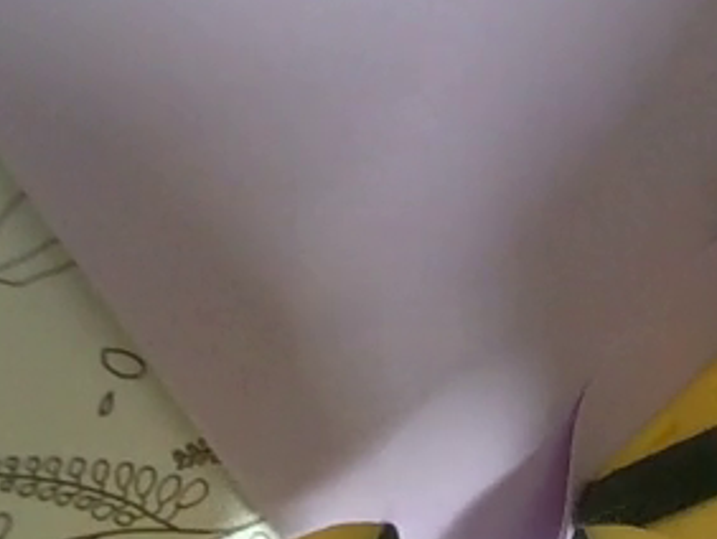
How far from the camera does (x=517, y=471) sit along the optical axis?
0.127 metres

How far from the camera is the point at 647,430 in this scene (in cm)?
13.8

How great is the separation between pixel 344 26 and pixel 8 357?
0.149 ft

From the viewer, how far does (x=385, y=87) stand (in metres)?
0.106

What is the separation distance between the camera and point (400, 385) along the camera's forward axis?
115 millimetres

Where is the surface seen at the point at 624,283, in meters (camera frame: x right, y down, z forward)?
(0.036, 0.002, 0.132)

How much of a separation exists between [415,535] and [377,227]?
38mm

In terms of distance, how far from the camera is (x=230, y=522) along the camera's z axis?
0.346ft

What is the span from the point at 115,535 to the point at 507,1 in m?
0.071

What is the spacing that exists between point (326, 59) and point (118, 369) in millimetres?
37

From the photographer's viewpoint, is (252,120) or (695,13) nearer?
(252,120)

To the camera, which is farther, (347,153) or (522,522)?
(522,522)

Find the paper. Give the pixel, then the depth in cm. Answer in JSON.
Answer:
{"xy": [311, 29], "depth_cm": 10.1}

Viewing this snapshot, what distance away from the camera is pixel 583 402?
0.432 feet

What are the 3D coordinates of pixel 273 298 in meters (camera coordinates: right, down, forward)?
(-0.008, 0.003, 0.104)

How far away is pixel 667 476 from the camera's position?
0.414 ft

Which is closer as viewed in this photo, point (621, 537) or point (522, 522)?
point (621, 537)

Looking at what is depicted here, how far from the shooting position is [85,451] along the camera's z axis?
96 mm
